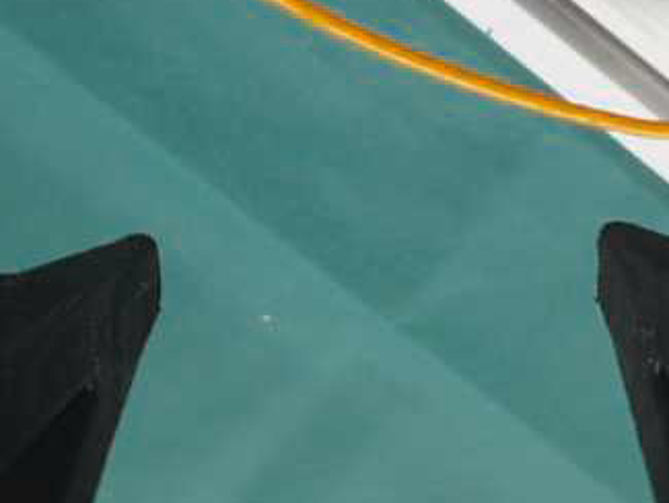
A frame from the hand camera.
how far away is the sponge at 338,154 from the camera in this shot no sponge visible
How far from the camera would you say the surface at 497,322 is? 36.7 centimeters
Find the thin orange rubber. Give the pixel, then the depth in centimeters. 400,50, 29.5 centimeters
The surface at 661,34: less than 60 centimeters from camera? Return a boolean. true
